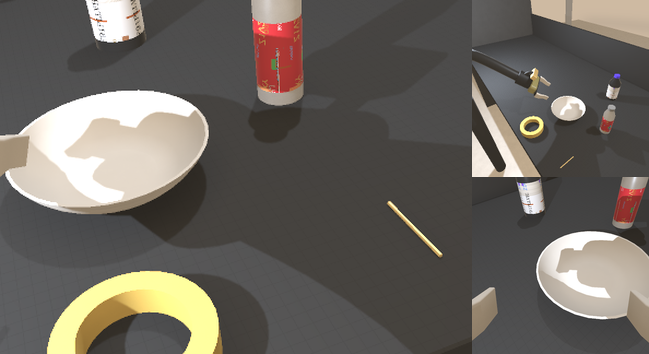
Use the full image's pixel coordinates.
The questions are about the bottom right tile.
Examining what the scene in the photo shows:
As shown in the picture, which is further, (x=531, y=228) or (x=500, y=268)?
(x=531, y=228)

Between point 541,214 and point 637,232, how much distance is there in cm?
26.4

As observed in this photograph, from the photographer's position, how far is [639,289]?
0.208 metres

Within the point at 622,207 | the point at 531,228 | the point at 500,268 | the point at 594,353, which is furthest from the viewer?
the point at 531,228

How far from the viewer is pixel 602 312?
0.189m

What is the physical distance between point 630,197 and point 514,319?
325 mm

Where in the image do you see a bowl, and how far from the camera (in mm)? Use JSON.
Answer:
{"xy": [595, 274], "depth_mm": 256}

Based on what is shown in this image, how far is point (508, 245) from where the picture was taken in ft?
1.108

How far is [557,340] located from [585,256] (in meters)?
0.164

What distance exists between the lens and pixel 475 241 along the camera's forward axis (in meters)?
0.358

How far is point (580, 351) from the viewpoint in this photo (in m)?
0.178

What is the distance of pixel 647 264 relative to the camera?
22.3cm

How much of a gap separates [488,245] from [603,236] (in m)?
0.270

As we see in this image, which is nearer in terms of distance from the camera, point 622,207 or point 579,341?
point 579,341

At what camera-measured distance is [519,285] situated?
253 millimetres

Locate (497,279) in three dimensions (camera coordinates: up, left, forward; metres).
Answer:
(-0.026, 0.122, 0.267)

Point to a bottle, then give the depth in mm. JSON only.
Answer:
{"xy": [628, 201], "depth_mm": 307}

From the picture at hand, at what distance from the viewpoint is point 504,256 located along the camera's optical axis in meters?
0.312

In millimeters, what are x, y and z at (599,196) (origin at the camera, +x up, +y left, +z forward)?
(241, -136, 498)
